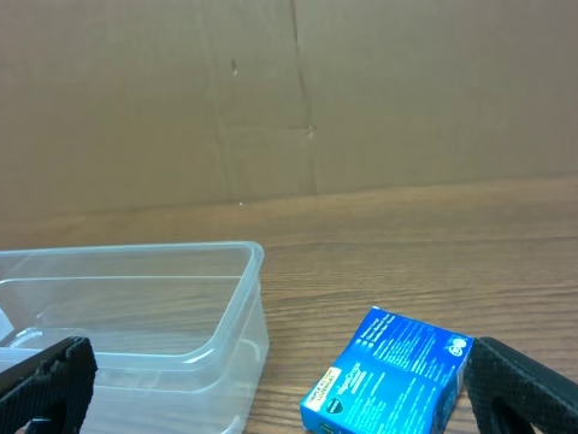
Let me know the depth of the spot at 243,375. Use inches. Tell me briefly.
Close to 11.1 in.
From the camera's point of view, which is nearer: the spot at 485,314 or the spot at 104,29? Tell me briefly.
the spot at 485,314
Which is further off, the spot at 293,31 or the spot at 489,376? Tell me briefly.
The spot at 293,31 is deeper.
Depth to the spot at 296,93, please. Use inches. Tell me briefly.
It's roughly 23.2 in from the lens.
How far away does the spot at 526,123 sit from the point where this was shot, in inches? Tell me briefly.
Close to 21.9 in.
Find the real distance, not the image one, between the spot at 293,31 and the spot at 489,376. Use inches. Tell me briefly.
About 21.9 in, straight-line.
